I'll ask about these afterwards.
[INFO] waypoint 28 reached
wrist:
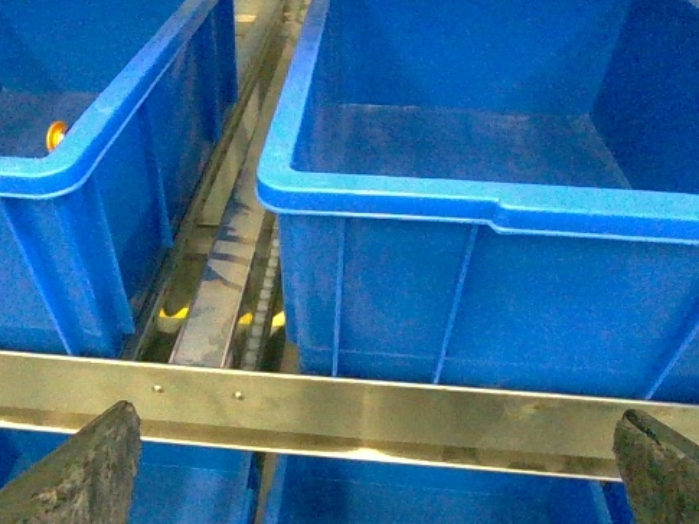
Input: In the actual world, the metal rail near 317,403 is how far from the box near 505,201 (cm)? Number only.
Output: 16.8
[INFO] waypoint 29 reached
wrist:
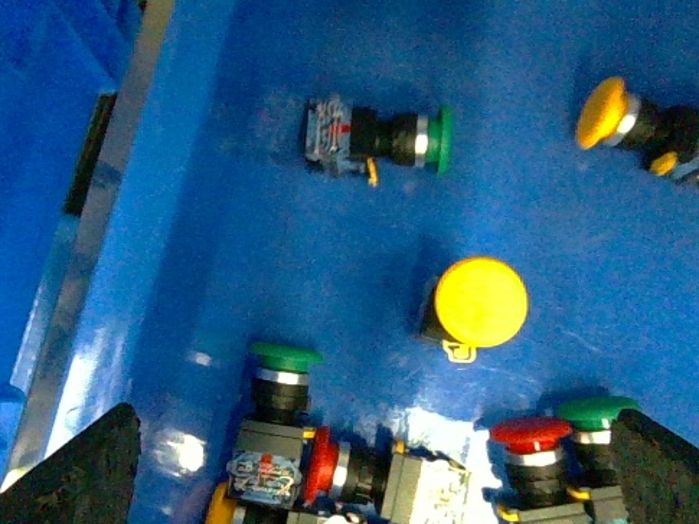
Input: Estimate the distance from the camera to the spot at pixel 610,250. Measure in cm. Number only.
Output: 31.5
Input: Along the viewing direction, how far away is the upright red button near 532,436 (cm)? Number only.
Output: 25.7
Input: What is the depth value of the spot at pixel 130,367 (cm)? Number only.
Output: 14.6
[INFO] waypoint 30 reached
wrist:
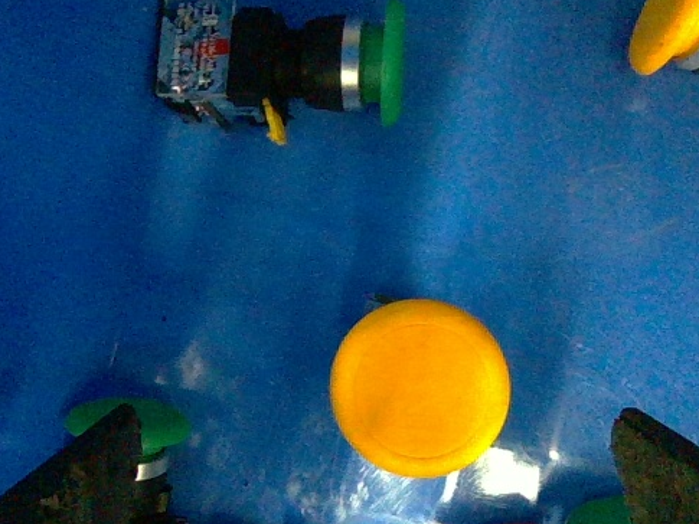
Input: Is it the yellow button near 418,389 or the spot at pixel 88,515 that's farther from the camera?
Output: yellow button near 418,389
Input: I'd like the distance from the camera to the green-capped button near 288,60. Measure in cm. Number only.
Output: 16.6
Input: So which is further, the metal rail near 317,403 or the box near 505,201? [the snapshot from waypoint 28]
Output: metal rail
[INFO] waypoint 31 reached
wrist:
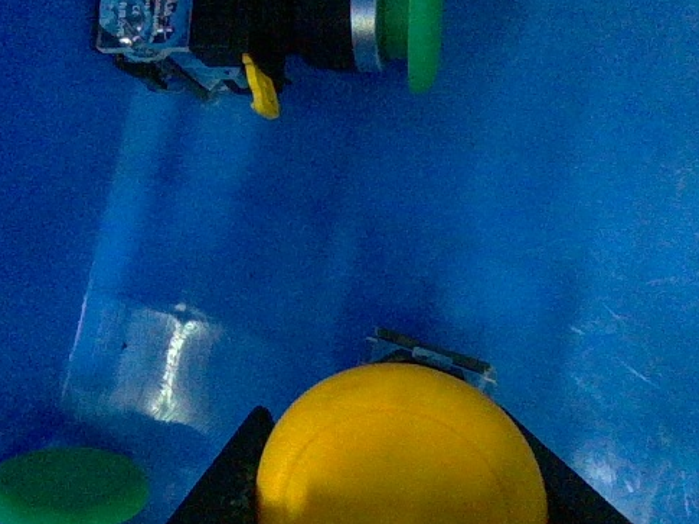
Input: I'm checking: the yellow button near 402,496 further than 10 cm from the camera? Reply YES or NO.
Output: NO
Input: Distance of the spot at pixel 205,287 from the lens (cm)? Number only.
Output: 15.2
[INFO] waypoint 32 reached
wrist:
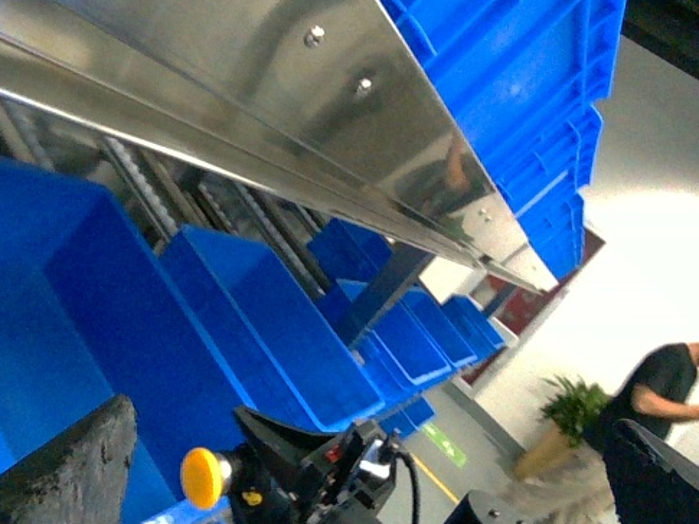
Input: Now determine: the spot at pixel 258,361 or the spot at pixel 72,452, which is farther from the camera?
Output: spot at pixel 258,361
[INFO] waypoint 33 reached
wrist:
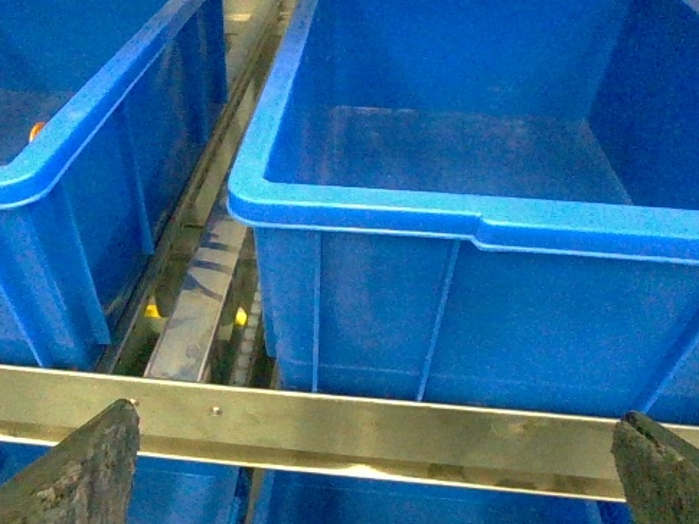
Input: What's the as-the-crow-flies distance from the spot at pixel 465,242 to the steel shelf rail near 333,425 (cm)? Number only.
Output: 14.4
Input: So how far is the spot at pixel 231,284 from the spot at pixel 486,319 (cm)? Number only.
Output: 21.5
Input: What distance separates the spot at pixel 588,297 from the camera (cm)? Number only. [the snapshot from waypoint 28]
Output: 31.4
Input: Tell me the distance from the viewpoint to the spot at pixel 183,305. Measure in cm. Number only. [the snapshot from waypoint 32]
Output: 71.3
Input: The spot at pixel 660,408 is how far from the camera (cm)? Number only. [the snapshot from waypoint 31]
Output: 14.2
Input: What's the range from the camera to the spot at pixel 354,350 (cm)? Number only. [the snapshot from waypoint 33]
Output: 34.7
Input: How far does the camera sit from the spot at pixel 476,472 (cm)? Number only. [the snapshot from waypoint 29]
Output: 28.2
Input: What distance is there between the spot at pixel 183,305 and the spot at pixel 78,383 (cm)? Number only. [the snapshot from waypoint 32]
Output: 15.9
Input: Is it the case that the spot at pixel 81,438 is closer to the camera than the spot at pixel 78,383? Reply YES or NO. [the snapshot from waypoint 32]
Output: YES
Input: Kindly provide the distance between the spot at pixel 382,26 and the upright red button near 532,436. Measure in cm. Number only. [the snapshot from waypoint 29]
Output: 23.1
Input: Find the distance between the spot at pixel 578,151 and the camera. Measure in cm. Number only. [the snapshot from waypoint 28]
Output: 67.6
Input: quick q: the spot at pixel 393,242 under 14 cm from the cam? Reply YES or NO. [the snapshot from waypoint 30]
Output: NO
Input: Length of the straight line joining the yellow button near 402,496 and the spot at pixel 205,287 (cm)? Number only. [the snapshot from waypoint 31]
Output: 9.6
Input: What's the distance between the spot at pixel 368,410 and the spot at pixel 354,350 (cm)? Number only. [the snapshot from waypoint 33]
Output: 3.6
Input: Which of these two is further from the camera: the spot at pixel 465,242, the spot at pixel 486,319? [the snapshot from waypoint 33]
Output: spot at pixel 486,319
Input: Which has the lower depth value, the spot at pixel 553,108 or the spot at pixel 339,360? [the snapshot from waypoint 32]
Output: spot at pixel 553,108
